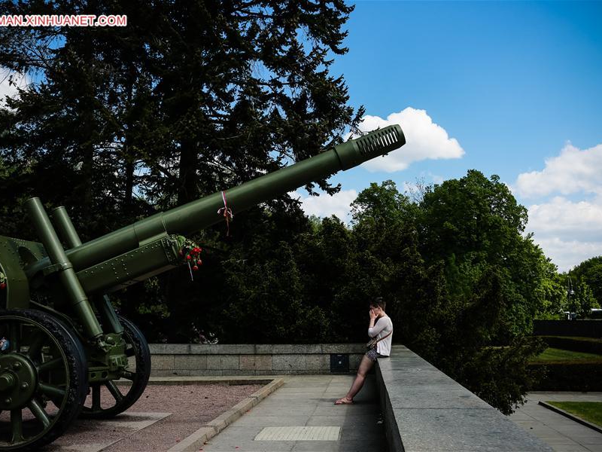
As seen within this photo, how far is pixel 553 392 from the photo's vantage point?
24234mm

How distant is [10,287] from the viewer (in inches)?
260

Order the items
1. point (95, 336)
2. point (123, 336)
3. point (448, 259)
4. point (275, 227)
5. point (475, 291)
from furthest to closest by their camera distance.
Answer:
point (448, 259) → point (275, 227) → point (475, 291) → point (123, 336) → point (95, 336)

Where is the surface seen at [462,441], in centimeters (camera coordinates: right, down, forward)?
(91, 121, 345)

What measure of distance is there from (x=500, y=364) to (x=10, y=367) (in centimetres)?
1072

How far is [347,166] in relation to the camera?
25.9 ft

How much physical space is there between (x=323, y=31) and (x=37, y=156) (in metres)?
9.22

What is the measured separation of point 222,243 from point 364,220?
4.29m

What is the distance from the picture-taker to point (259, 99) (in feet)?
58.4

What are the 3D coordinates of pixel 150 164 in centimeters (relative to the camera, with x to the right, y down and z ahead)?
(-366, -149, 1478)

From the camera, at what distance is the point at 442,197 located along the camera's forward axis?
4491 centimetres

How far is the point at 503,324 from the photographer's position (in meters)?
14.6

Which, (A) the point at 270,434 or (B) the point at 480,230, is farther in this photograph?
(B) the point at 480,230

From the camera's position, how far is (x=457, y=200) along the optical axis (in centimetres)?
4338

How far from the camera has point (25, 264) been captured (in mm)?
7168

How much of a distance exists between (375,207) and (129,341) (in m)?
43.0

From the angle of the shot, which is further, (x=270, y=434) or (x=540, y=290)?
(x=540, y=290)

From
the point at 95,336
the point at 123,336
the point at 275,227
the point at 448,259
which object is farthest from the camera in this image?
the point at 448,259

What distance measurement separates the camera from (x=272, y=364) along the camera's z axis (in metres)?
13.3

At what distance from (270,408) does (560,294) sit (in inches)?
2333

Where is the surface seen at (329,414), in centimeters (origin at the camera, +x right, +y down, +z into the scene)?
(39, 255, 825)

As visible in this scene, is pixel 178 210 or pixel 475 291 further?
pixel 475 291

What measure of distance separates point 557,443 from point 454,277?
89.9ft
